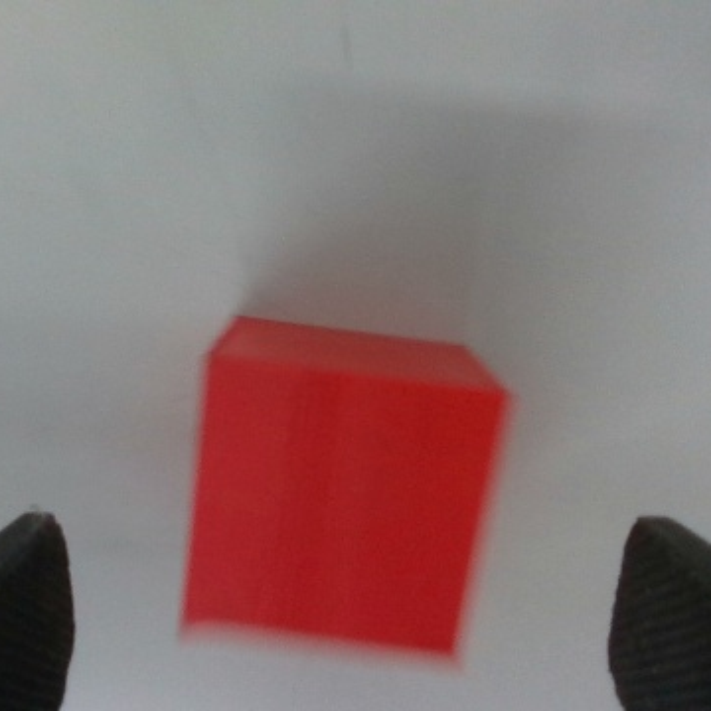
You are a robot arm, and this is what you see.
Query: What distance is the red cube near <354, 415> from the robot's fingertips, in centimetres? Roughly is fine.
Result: approx. 3 cm
